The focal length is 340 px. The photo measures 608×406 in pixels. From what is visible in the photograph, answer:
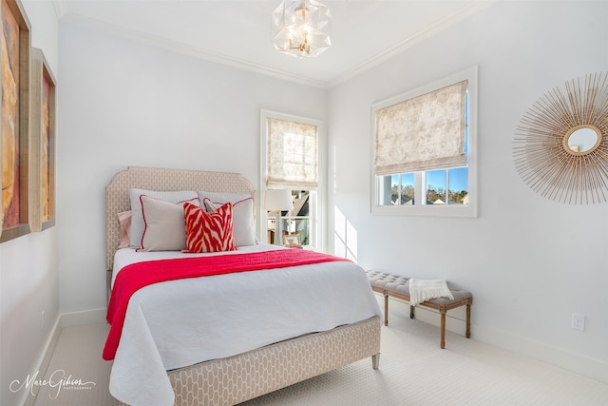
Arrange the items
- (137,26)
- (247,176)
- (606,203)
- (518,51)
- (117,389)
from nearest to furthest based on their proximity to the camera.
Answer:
(117,389) → (606,203) → (518,51) → (137,26) → (247,176)

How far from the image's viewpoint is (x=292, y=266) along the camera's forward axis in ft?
6.78

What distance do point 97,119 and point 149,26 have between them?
1025 millimetres

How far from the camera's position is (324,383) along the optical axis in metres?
2.13

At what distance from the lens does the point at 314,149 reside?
4629 millimetres

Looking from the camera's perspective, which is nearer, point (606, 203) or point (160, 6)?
point (606, 203)

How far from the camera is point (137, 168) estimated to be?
3350mm

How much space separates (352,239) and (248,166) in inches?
62.2

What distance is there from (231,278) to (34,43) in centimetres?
192

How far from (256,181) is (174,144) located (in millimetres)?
1044

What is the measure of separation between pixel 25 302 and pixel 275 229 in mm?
2487

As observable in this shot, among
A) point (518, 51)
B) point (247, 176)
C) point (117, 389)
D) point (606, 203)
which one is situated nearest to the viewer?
point (117, 389)

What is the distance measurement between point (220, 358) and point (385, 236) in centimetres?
253

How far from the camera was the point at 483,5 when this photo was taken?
111 inches

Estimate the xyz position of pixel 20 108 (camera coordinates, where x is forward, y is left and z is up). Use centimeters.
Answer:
(161, 135, 45)

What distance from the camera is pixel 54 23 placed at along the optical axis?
9.48ft

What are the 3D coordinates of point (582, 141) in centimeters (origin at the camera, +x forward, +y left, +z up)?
(226, -187, 41)

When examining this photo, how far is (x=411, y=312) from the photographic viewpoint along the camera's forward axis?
3406 millimetres

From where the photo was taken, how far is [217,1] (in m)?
2.82

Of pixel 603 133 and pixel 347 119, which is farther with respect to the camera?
pixel 347 119

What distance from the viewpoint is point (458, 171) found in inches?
122

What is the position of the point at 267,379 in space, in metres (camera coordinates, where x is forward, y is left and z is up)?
(1.80, 0.20, -0.94)

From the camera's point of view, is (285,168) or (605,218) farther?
(285,168)
